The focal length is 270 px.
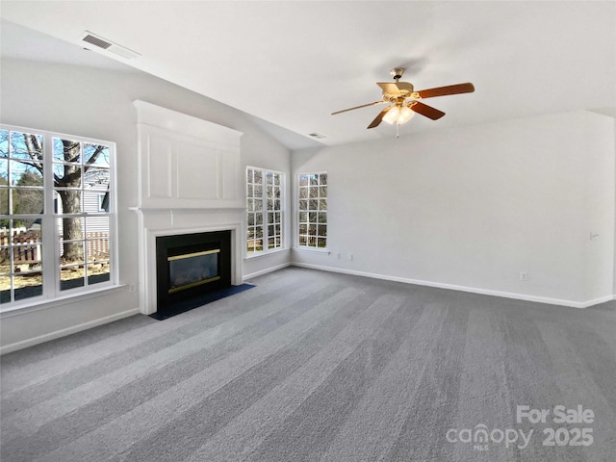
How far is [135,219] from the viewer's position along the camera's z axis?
12.1 ft

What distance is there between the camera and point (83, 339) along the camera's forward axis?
300cm

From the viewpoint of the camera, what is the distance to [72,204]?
10.5 feet

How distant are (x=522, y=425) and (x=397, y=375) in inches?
33.6

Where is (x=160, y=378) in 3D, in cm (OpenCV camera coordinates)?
(-126, 126, 233)

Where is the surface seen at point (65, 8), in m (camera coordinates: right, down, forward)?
(-1.73, -1.59, 1.94)

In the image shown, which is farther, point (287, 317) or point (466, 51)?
point (287, 317)

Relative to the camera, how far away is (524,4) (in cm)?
185

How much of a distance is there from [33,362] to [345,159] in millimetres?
5485

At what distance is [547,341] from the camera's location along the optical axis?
2957 mm

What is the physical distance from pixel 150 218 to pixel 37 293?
1379 millimetres

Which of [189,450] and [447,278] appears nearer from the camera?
[189,450]

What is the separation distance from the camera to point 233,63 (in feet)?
8.76

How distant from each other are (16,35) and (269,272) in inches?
188

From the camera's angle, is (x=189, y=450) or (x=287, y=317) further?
(x=287, y=317)

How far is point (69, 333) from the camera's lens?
10.2 feet

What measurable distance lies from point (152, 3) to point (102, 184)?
235cm

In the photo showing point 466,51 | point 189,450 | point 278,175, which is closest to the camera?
point 189,450

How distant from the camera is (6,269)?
2.74 meters

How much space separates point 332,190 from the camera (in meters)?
6.07

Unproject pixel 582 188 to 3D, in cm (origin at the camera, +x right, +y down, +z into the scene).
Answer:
(392, -61, 389)

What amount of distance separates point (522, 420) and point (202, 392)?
7.67 feet

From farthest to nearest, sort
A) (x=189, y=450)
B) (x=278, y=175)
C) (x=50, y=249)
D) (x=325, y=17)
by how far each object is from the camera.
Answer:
(x=278, y=175)
(x=50, y=249)
(x=325, y=17)
(x=189, y=450)
